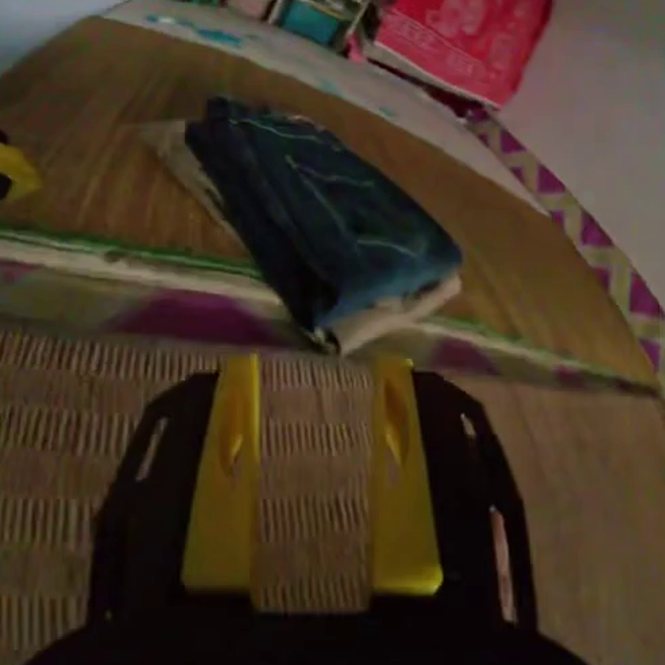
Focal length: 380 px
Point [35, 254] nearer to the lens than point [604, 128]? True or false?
true
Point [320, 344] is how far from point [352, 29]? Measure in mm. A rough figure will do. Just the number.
2686
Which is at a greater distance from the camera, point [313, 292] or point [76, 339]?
point [313, 292]
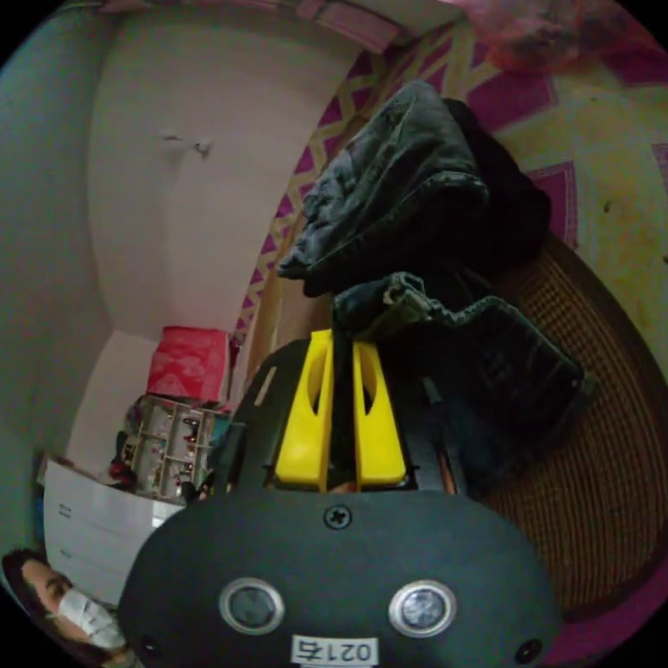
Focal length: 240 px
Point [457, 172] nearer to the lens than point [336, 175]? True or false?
true
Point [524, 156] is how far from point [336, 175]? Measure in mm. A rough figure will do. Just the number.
376
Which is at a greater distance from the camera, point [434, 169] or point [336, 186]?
point [336, 186]
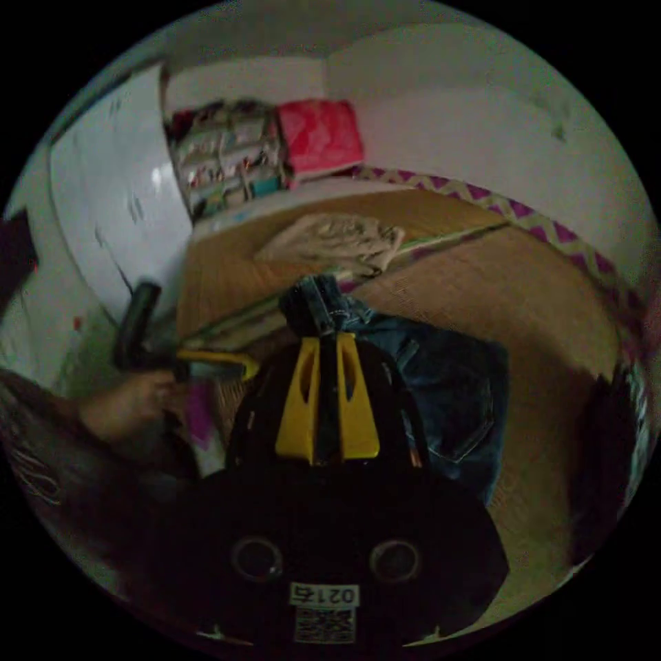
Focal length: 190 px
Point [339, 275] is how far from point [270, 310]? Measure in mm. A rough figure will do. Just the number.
258
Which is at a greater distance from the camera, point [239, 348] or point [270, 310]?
point [270, 310]
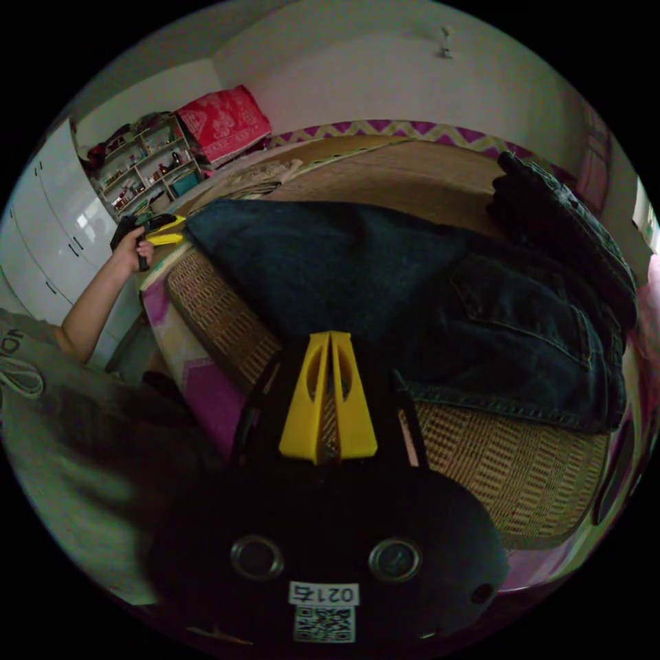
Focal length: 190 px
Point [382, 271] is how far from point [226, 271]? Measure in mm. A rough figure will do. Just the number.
291
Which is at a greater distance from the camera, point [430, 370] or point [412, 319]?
point [412, 319]
